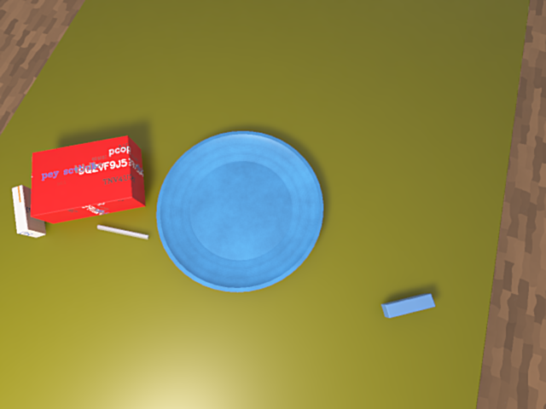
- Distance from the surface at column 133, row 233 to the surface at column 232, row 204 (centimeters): 14.1
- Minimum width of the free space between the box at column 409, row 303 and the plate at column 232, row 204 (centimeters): 11.2
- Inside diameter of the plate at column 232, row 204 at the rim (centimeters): 21.7
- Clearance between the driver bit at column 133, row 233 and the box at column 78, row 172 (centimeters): 1.5
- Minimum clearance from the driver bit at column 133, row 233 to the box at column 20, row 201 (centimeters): 7.3
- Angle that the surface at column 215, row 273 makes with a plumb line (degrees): 69
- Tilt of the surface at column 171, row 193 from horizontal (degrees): 24
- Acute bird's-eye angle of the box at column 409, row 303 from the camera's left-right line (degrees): 13
